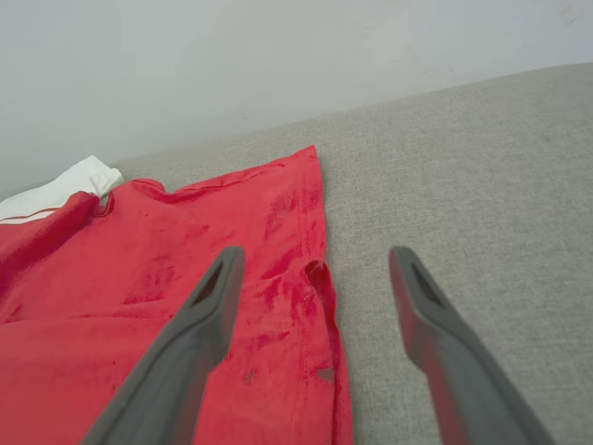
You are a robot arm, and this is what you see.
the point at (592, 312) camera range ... 16.1 cm
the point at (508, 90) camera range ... 33.3 cm
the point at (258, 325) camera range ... 19.5 cm
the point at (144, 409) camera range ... 6.1 cm
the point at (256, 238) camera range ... 24.2 cm
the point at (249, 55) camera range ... 54.2 cm
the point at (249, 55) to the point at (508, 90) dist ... 35.7 cm
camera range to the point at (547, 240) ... 19.3 cm
